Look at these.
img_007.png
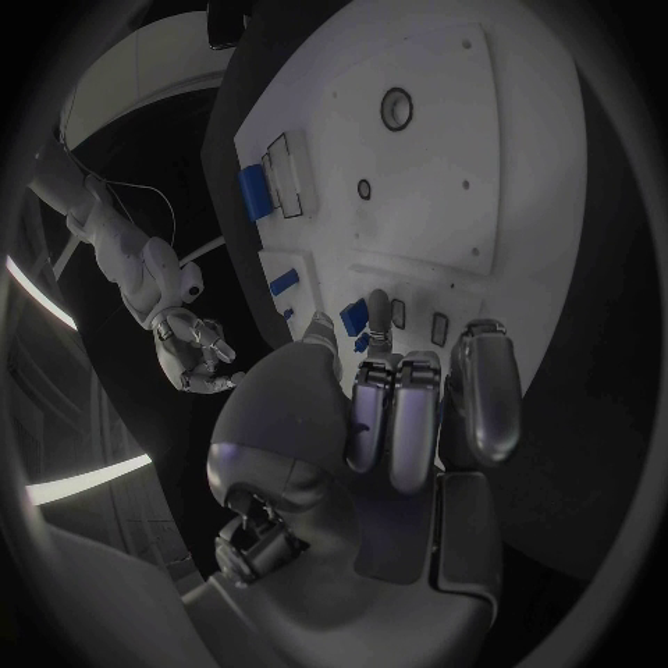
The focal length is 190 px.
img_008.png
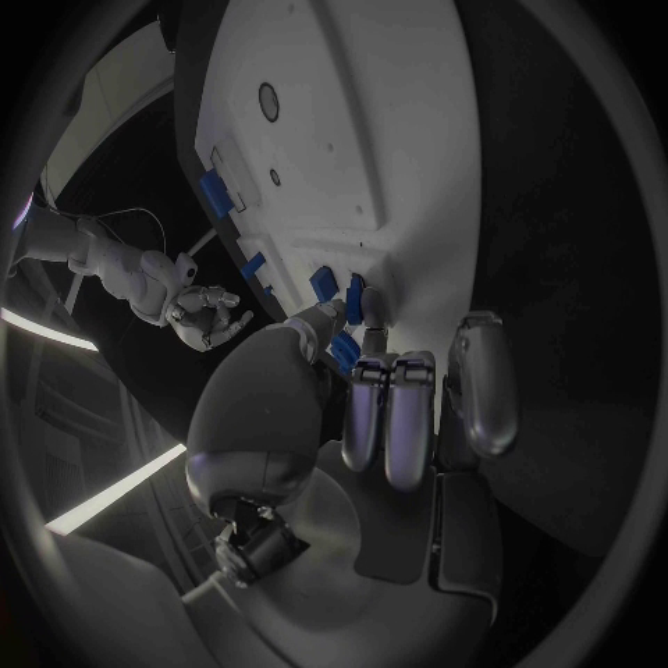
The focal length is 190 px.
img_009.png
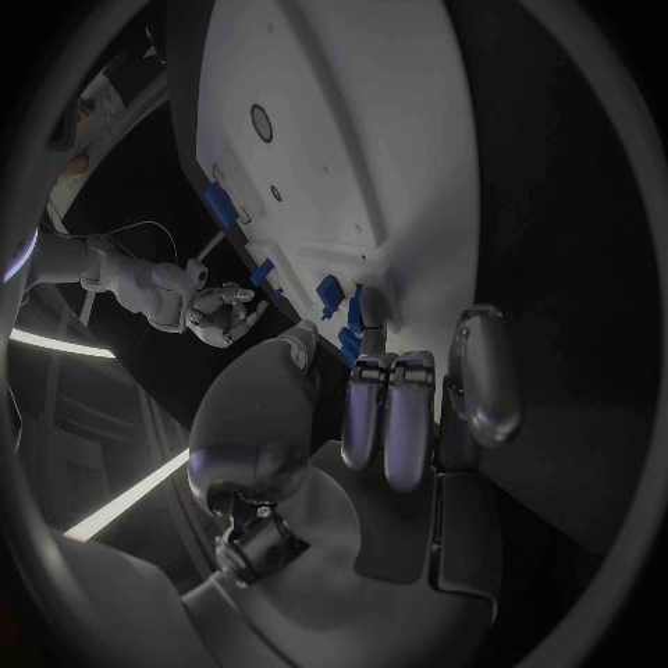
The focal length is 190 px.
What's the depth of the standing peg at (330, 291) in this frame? About 16.6 centimetres.
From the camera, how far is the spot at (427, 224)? About 7.5 centimetres.
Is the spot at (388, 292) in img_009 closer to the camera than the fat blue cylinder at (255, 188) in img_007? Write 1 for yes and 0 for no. 1
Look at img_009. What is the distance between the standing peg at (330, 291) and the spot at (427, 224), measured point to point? About 10.3 centimetres.
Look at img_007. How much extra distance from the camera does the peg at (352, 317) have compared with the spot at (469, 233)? About 8.5 centimetres.
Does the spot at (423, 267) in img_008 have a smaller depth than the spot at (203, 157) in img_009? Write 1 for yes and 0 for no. 1
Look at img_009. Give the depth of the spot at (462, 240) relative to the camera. About 6.6 centimetres.
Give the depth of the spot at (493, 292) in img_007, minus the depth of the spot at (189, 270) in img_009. -22.4 centimetres.
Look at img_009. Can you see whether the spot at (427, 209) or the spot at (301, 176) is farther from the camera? The spot at (301, 176).
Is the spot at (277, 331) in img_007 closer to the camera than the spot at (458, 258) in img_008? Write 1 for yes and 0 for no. 0
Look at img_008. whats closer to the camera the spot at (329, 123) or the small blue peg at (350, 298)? The spot at (329, 123).
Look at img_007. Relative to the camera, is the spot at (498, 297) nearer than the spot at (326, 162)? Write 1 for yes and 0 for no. 1
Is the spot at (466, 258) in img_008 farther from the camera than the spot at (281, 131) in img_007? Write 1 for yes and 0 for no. 0
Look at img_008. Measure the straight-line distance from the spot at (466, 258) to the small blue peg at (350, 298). About 7.9 centimetres.
